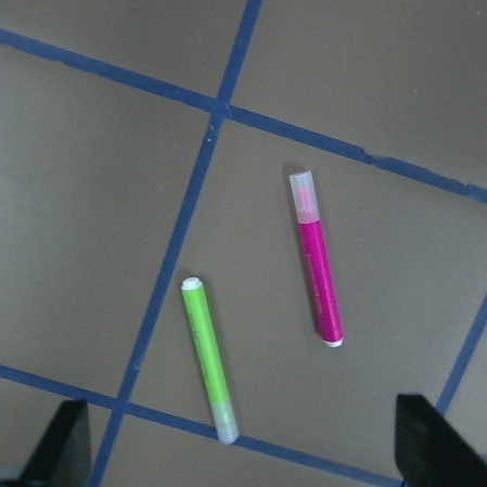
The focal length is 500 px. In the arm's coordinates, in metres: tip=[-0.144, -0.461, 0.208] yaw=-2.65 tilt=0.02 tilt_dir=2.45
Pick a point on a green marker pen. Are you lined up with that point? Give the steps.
Green marker pen: at (193, 289)
Going straight down, the gripper lands at: (216, 268)
Gap right in the image ≈ -0.017 m
Gap up in the image ≈ -0.011 m
Image right, in the arm's axes = (cos(yaw), sin(yaw)) = (cos(-2.65), sin(-2.65)) = (-0.882, -0.472)
Image up, in the arm's axes = (-sin(yaw), cos(yaw)) = (0.472, -0.882)
Move = gap right × image right + gap up × image up = -0.017 × (-0.882, -0.472) + (-0.011) × (0.472, -0.882) = (0.010, 0.018) m
New position = tip + move = (-0.144, -0.461) + (0.010, 0.018) = (-0.134, -0.443) m
Length of the move = √(0.010² + 0.018²) = 0.021 m
Lined up (within 0.02 m)? 0.021 ≥ 0.02, so no
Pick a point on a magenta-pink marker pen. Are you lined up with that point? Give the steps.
Magenta-pink marker pen: at (325, 308)
Going straight down, the gripper lands at: (216, 268)
Gap right in the image ≈ 0.077 m
Gap up in the image ≈ -0.029 m
Image right, in the arm's axes = (cos(yaw), sin(yaw)) = (cos(-2.65), sin(-2.65)) = (-0.882, -0.472)
Image up, in the arm's axes = (-sin(yaw), cos(yaw)) = (0.472, -0.882)
Move = gap right × image right + gap up × image up = 0.077 × (-0.882, -0.472) + (-0.029) × (0.472, -0.882) = (-0.082, -0.011) m
New position = tip + move = (-0.144, -0.461) + (-0.082, -0.011) = (-0.226, -0.472) m
Length of the move = √((-0.082)² + (-0.011)²) = 0.083 m
Lined up (within 0.02 m)? 0.083 ≥ 0.02, so no
